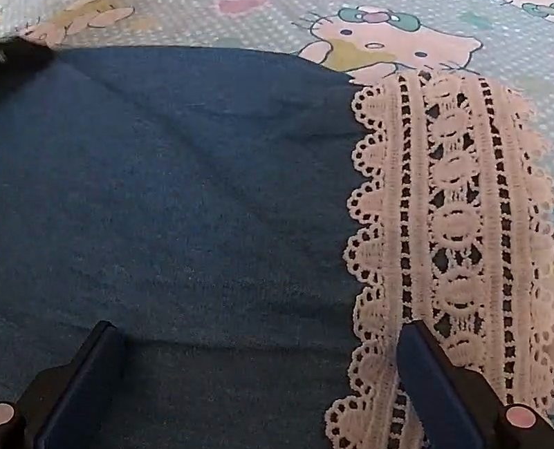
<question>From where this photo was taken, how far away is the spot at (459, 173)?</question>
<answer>Around 13.5 centimetres.</answer>
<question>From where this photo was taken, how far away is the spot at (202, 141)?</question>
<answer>Around 15.9 centimetres.</answer>
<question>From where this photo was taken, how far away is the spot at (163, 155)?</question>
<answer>Around 15.5 centimetres.</answer>
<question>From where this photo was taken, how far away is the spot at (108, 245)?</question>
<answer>Around 13.3 centimetres.</answer>
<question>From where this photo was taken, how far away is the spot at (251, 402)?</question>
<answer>Around 10.4 centimetres.</answer>
